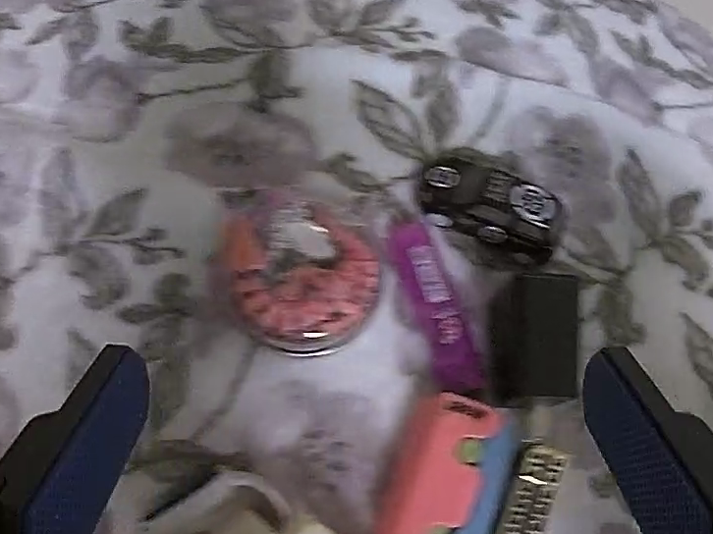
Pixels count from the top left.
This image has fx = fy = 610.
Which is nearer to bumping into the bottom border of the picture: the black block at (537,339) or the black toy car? The black block
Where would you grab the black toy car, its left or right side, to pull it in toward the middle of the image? Left
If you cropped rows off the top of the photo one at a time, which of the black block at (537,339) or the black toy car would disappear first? The black toy car
